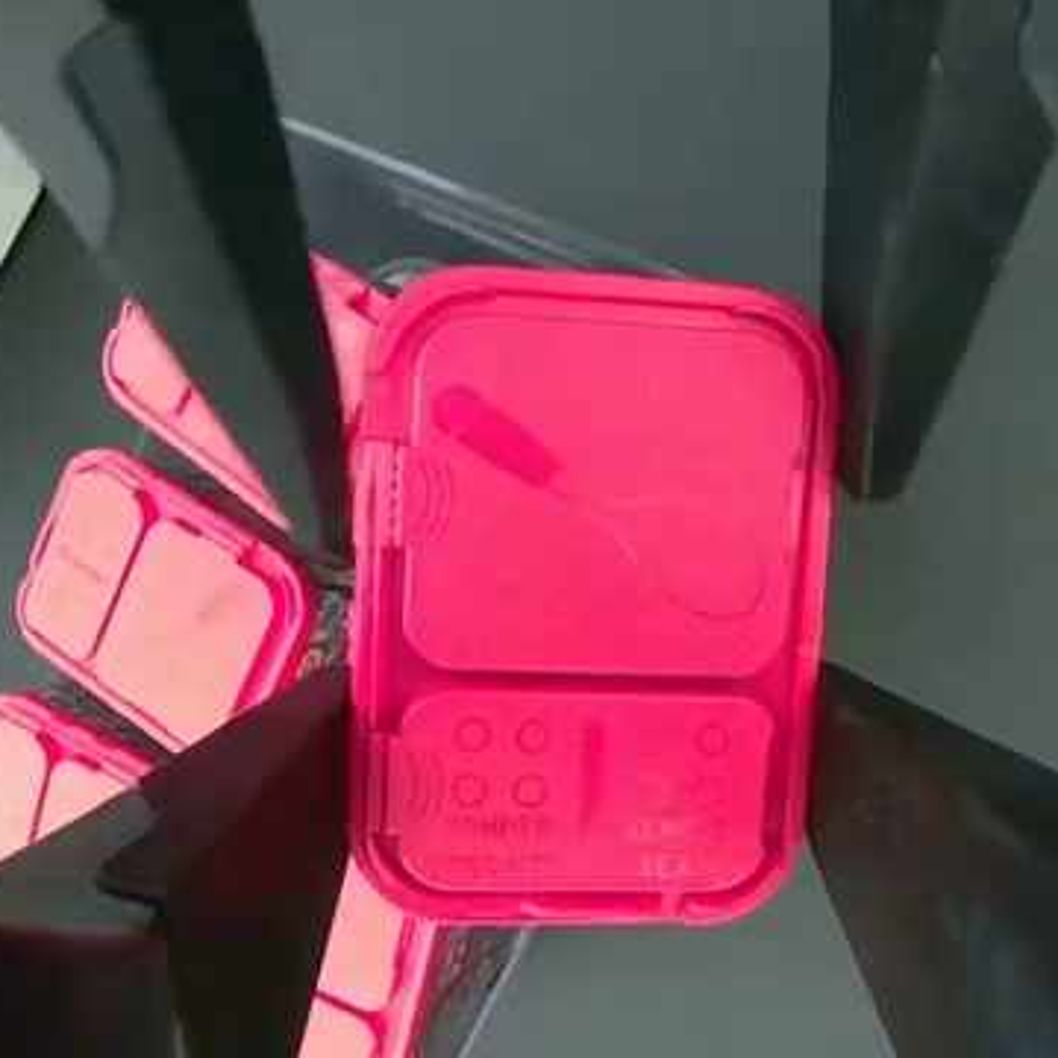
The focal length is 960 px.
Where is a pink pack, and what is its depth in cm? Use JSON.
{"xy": [598, 415], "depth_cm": 9.1}
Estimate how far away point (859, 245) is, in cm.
8.6
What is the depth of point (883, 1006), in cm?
8.5
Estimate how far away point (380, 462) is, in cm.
9.1
